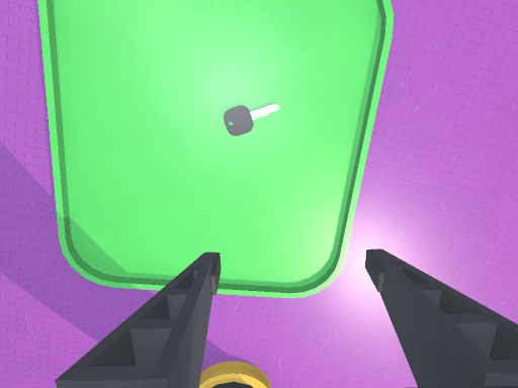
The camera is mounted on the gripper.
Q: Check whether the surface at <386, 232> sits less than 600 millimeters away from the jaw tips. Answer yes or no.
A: yes
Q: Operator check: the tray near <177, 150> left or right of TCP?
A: Should be left.
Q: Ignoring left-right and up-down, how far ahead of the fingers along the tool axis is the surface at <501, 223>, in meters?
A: 0.209 meters along the approach axis.
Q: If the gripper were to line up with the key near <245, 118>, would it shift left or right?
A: Left, that's it.
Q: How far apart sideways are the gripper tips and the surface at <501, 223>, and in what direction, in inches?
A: 9.0 inches right.
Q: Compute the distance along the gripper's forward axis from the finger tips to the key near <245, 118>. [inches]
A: The key near <245, 118> is 7.5 inches ahead.
